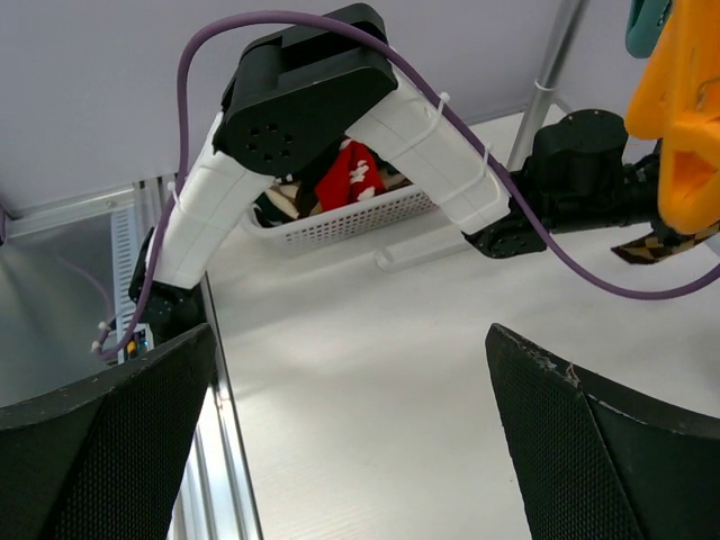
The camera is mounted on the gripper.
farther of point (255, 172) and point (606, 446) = point (255, 172)
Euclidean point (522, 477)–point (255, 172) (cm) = 30.0
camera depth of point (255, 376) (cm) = 54.7
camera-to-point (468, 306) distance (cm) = 59.6
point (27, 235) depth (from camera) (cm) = 69.5
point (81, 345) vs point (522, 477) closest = point (522, 477)
